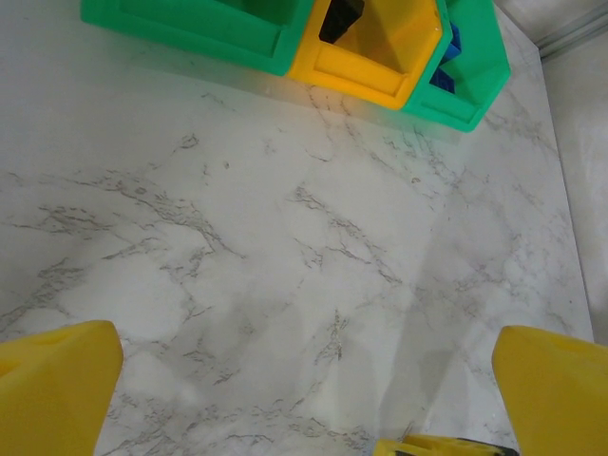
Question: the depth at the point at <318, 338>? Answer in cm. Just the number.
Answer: 25.3

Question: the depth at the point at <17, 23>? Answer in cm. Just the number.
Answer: 18.5

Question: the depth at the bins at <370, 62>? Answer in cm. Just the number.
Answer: 27.7

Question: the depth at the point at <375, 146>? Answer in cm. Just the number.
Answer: 33.7

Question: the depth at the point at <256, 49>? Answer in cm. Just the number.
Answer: 22.9

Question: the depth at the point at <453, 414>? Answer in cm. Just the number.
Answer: 32.1

